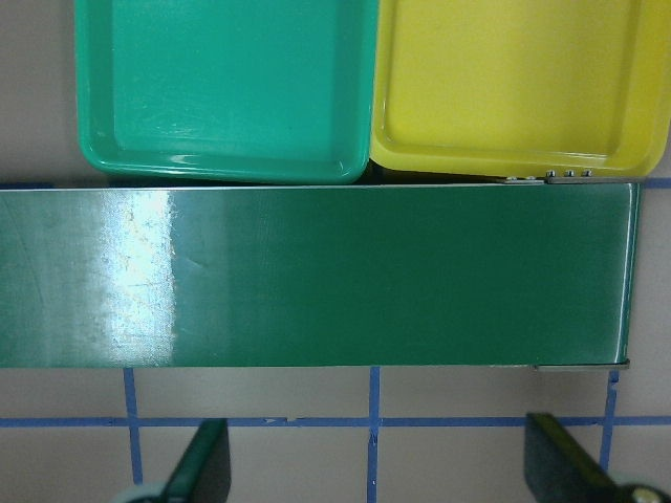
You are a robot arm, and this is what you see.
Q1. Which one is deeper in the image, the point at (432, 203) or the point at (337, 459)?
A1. point at (337, 459)

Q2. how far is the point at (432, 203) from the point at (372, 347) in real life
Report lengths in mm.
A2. 127

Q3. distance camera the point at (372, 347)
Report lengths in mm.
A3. 403

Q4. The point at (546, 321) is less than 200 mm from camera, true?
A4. no

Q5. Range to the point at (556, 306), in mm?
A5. 396

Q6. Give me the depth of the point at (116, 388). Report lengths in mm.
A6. 489

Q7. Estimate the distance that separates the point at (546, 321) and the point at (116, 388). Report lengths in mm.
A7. 411

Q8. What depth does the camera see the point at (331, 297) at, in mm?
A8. 397

